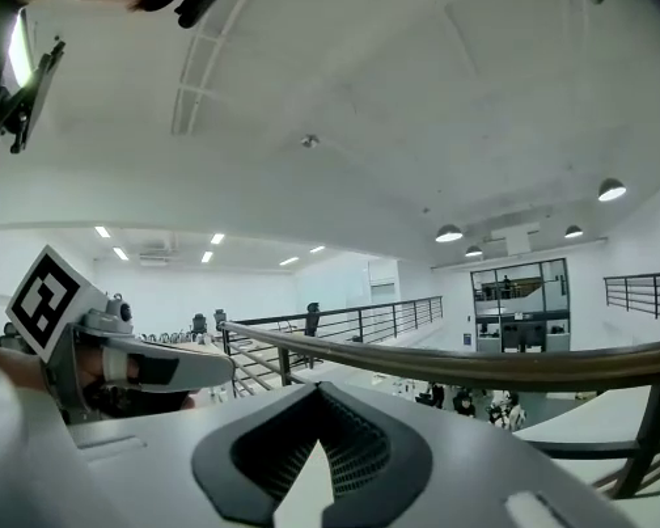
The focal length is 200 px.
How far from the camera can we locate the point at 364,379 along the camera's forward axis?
133.46 inches

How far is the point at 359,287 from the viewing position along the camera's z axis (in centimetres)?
637.1

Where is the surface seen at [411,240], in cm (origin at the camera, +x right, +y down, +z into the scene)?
(238.7, -71.6, 562.0)

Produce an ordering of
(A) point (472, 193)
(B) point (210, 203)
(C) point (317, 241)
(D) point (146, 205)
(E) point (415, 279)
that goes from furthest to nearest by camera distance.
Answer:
1. (E) point (415, 279)
2. (A) point (472, 193)
3. (C) point (317, 241)
4. (B) point (210, 203)
5. (D) point (146, 205)

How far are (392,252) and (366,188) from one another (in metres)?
1.673

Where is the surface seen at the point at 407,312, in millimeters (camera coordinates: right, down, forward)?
(2338, 1410, 5594)

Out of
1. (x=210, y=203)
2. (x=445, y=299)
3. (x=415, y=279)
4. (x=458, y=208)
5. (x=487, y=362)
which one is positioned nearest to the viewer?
(x=487, y=362)

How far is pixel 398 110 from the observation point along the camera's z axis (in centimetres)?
249.6

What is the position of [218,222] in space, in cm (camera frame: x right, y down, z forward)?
(-142.4, -56.4, 233.1)

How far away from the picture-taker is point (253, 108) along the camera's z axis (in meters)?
2.181

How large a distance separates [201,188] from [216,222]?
1.622 ft

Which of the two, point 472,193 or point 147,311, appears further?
point 147,311

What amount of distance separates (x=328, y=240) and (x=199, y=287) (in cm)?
599.6

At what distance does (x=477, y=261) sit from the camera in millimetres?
6281

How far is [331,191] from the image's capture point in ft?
11.984

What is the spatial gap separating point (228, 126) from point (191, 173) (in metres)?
0.870

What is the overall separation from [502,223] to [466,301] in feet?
10.312

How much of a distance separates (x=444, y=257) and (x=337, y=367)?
20.282 ft

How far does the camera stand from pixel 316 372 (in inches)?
111.09

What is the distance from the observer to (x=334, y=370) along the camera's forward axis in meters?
2.914

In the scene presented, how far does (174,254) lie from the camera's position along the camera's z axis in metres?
5.854

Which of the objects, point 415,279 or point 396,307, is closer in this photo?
point 396,307
